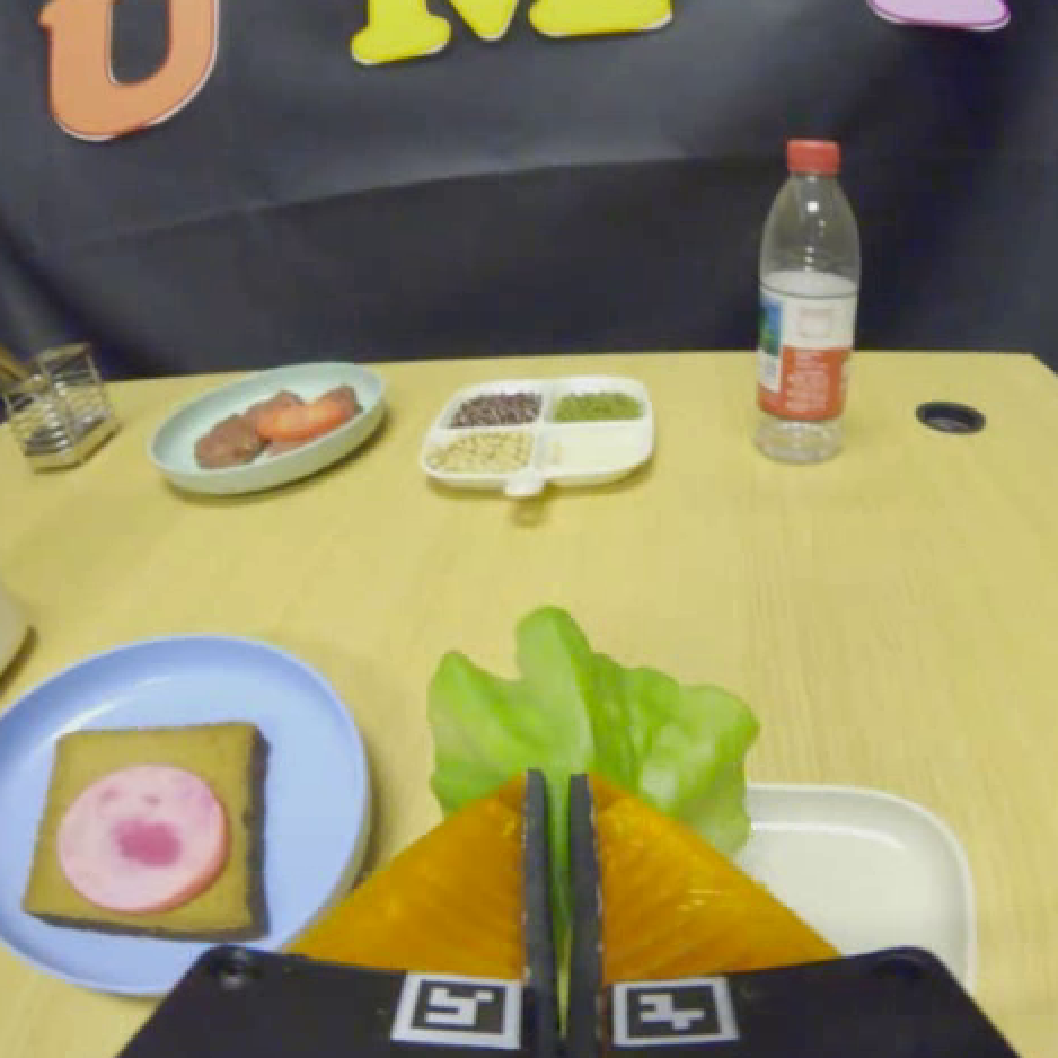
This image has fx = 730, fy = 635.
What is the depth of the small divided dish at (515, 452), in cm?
54.3
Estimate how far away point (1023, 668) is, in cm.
28.3
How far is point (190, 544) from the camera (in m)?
0.44
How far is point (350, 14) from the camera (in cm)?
63.4
